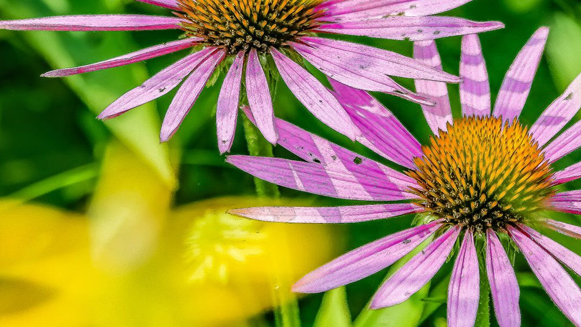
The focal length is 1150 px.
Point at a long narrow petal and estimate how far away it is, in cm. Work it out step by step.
Pixel: (328, 213)
Edges: (228, 212), (423, 210)
Span in pixels = sqrt((423 - 228)^2 + (212 - 210)^2) = 195 px
Real span ≈ 3.7 cm
Depth = focal length * real span / span in pixels = 1150 * 3.7 / 195 = 21.8 cm
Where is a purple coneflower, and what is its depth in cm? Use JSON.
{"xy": [270, 2], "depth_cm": 25.1}
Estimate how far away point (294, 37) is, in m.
0.250
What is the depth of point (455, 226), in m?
0.225
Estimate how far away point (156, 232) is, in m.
0.290
